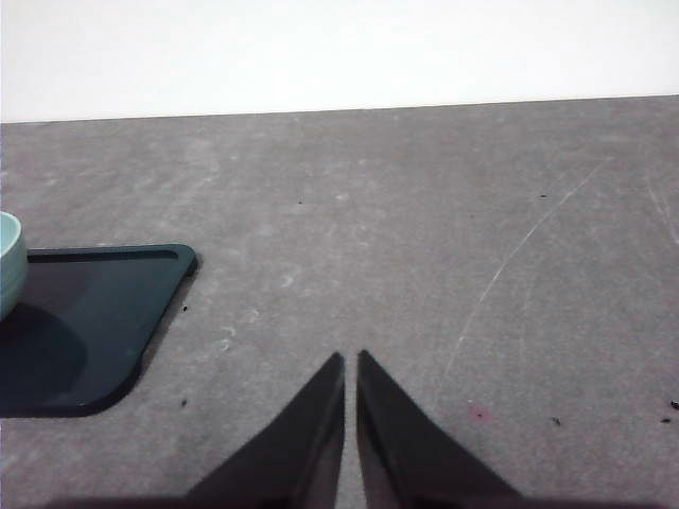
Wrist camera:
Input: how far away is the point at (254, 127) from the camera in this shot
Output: 63.7 cm.
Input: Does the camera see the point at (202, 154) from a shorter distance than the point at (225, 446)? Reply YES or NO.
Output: NO.
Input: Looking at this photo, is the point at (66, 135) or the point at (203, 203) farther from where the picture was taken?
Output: The point at (66, 135).
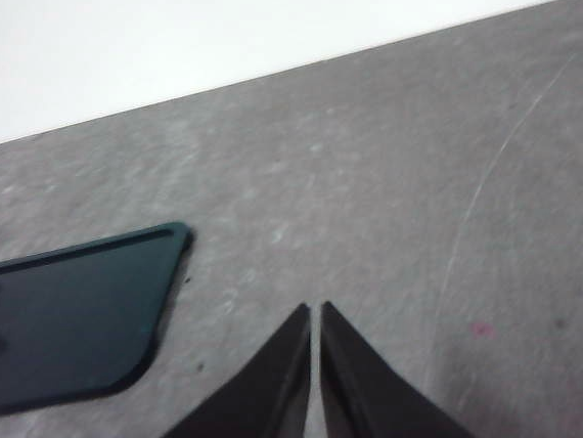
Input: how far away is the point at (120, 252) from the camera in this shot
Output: 39.2 cm.
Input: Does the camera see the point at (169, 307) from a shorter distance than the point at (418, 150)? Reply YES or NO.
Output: YES.
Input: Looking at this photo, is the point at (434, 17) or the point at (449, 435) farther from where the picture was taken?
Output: The point at (434, 17).
